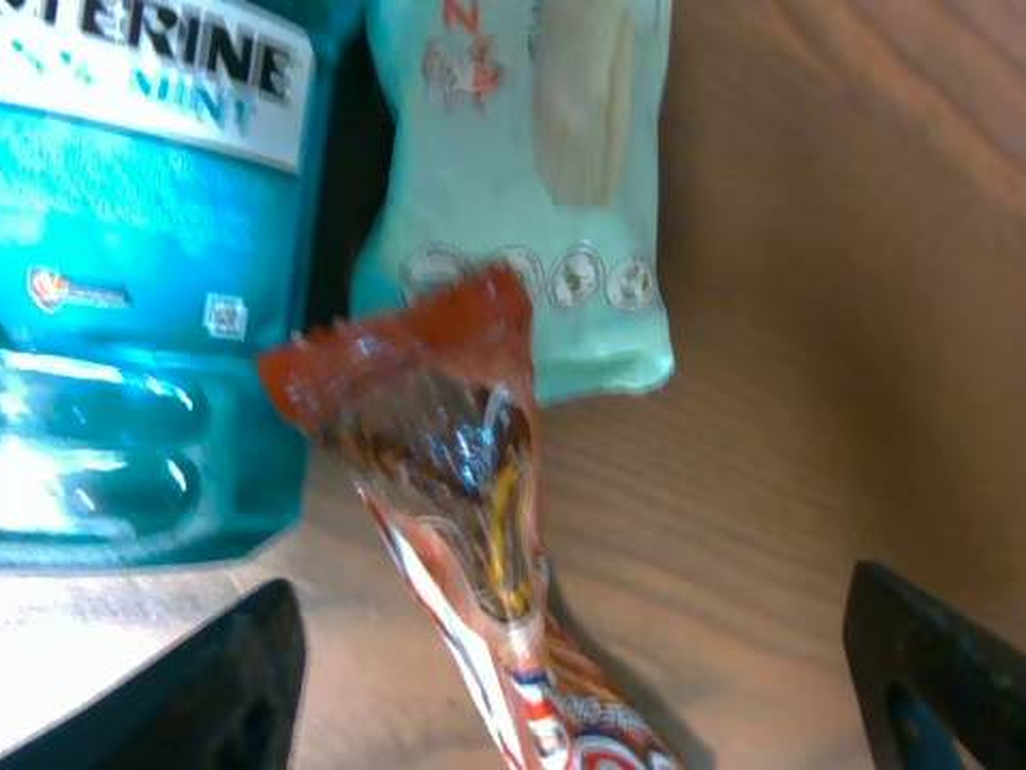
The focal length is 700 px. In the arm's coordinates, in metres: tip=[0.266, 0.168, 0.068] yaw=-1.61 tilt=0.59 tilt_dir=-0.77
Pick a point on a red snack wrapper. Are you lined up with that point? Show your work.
Red snack wrapper: pixel (452, 493)
Going straight down, the gripper lands at: (482, 572)
Error right in the picture ≈ -0.007 m
Error up in the picture ≈ 0.016 m
Picture right, in the arm's axes = (cos(yaw), sin(yaw)) = (cos(-1.61), sin(-1.61)) = (-0.039, -0.999)
Picture up, in the arm's axes = (-sin(yaw), cos(yaw)) = (0.999, -0.039)
Move = error right * picture right + error up * picture up = -0.007 * (-0.039, -0.999) + 0.016 * (0.999, -0.039) = (0.016, 0.006) m
New position = tip + move = (0.266, 0.168) + (0.016, 0.006) = (0.282, 0.174) m
Length of the move = sqrt(0.016^2 + 0.006^2) = 0.017 m
Lined up (within 0.02 m)? 0.017 < 0.02, so yes
